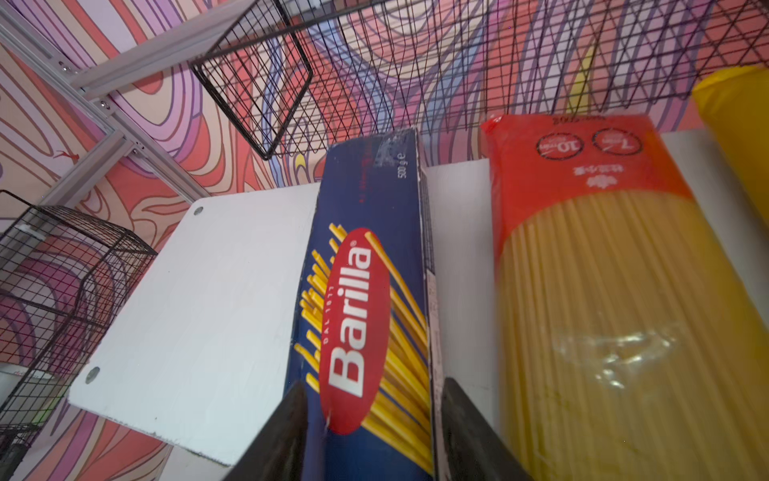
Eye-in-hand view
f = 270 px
I need the approach-axis distance from the fingertips to the spaghetti box at pixel (364, 356). 19mm
